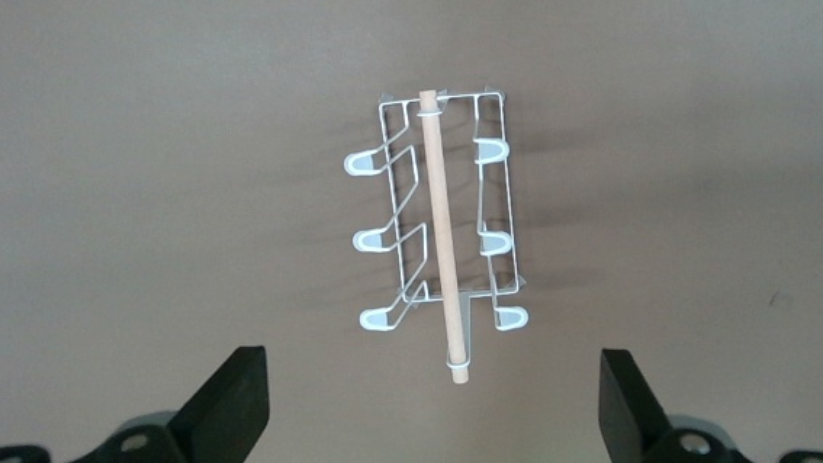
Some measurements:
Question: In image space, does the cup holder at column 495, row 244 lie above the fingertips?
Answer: yes

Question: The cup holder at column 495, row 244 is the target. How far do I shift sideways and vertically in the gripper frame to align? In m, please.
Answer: 0.032 to the right; 0.028 down

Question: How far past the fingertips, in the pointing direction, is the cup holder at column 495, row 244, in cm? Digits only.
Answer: 31.1

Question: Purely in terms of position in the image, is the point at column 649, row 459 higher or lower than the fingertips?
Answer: lower

